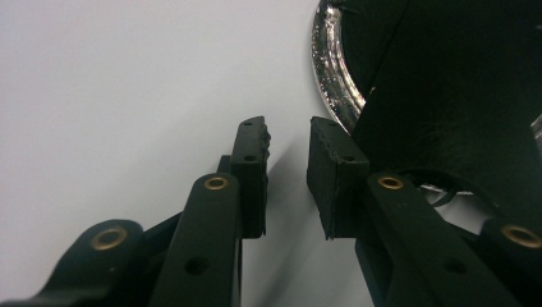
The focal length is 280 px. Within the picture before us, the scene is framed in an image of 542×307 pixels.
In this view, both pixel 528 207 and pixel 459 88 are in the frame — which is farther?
pixel 459 88

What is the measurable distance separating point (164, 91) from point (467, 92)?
14.3 centimetres

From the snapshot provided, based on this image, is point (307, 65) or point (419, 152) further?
point (307, 65)

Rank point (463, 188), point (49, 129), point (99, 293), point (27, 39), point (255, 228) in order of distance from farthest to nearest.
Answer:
1. point (27, 39)
2. point (49, 129)
3. point (463, 188)
4. point (255, 228)
5. point (99, 293)

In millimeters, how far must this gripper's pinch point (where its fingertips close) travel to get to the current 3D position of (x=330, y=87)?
40

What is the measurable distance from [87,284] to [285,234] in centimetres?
6.8

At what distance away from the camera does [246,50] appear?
0.493ft

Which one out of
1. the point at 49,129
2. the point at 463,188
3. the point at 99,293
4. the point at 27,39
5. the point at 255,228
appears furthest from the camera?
the point at 27,39

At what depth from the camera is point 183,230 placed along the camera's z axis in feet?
0.19

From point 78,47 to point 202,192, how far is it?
5.58 inches

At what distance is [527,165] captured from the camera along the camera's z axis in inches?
4.15

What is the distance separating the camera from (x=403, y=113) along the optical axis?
118 millimetres

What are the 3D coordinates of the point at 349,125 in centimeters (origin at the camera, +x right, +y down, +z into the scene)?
(3.3, -1.2, 11.6)

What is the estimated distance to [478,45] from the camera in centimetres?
13.9

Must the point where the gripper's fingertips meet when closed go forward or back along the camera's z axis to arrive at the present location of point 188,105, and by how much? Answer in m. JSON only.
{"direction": "forward", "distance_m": 0.026}

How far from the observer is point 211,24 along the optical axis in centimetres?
16.0

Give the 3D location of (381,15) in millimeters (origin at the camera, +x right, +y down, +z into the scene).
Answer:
(61, -76, 151)

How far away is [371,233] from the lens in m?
0.07

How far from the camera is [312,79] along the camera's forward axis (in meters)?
0.14

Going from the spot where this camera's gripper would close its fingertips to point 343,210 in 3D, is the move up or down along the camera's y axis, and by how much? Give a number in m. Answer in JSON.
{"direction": "down", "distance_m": 0.021}

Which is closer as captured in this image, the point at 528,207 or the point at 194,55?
the point at 528,207

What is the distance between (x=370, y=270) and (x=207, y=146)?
0.08 m

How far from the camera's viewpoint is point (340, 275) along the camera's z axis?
9.7 cm

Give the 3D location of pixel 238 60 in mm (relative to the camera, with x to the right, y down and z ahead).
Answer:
(-17, -49, 147)

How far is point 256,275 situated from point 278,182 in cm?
3.6

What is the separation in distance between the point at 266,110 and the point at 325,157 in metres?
0.06

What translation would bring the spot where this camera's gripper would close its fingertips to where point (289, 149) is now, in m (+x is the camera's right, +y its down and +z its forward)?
(0.003, 0.003, 0.013)
